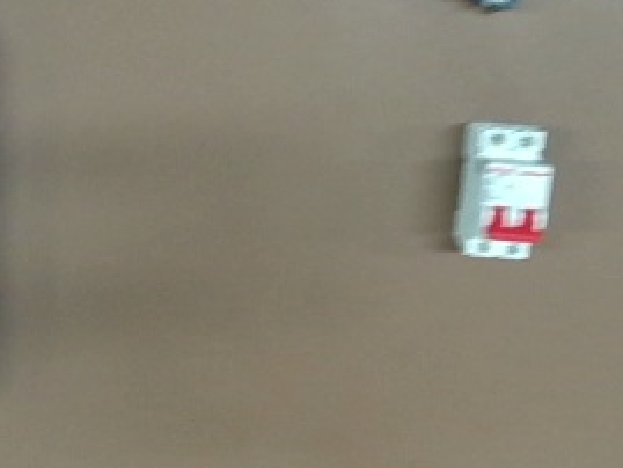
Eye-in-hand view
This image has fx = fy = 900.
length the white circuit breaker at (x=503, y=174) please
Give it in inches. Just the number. 3.1
